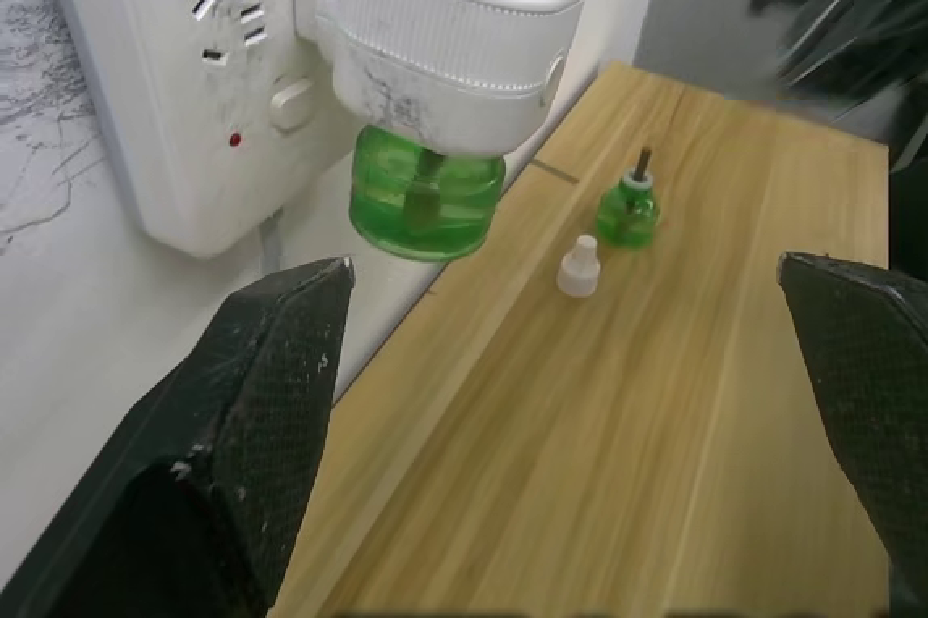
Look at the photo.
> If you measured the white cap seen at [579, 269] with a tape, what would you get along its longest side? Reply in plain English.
It's about 1.6 inches long.
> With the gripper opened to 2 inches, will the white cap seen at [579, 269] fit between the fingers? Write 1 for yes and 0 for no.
1
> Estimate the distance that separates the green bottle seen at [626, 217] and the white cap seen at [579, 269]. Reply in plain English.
Estimated: 2.5 inches.
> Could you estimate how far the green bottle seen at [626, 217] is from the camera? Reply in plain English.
The green bottle seen at [626, 217] sits about 17.6 inches away.
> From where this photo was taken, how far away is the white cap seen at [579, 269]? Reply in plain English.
About 16.0 inches.
